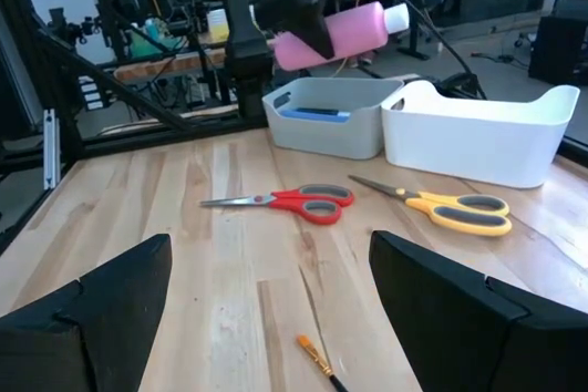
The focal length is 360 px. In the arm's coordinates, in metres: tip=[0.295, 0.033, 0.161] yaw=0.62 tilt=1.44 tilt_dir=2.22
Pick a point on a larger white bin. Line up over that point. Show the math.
Larger white bin: pixel (480, 127)
Spot straight below the gripper: below the picture
Error right in the picture ≈ 0.232 m
Error up in the picture ≈ 0.296 m
Picture right, in the arm's axes = (cos(yaw), sin(yaw)) = (cos(0.62), sin(0.62)) = (0.814, 0.581)
Picture up, in the arm's axes = (-sin(yaw), cos(yaw)) = (-0.581, 0.814)
Move = error right · picture right + error up · picture up = 0.232 · (0.814, 0.581) + 0.296 · (-0.581, 0.814) = (0.017, 0.376) m
Goal = tip + move = (0.295, 0.033) + (0.017, 0.376) = (0.312, 0.409) m
Length of the move = √(0.017² + 0.376²) = 0.376 m
Lined up already (within 0.02 m)? 0.376 ≥ 0.02, so no
